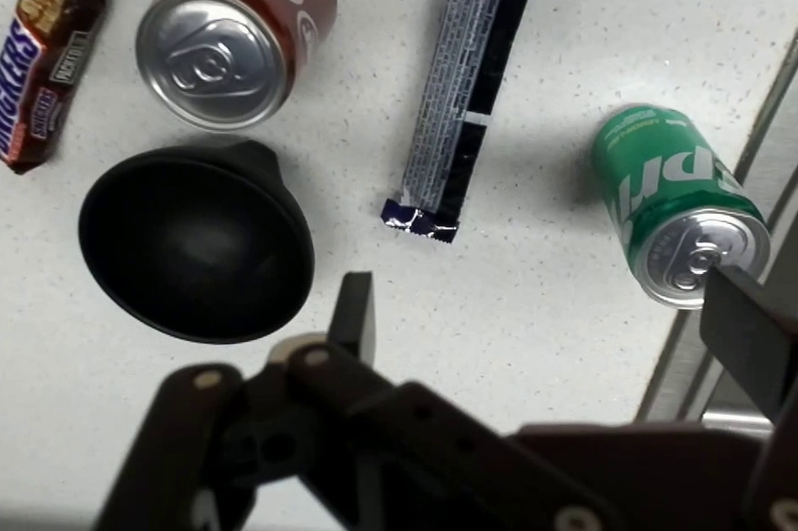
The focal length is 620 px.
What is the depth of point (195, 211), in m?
0.341
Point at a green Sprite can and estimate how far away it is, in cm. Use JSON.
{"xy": [650, 162], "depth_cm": 27.7}
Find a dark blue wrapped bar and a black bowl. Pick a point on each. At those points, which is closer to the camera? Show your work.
Dark blue wrapped bar: pixel (461, 95), depth ≈ 31.1 cm
Black bowl: pixel (195, 252), depth ≈ 35.8 cm
Comparison: 31.1 < 35.8
Closer: dark blue wrapped bar
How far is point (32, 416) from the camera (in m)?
0.488
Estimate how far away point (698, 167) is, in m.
0.262
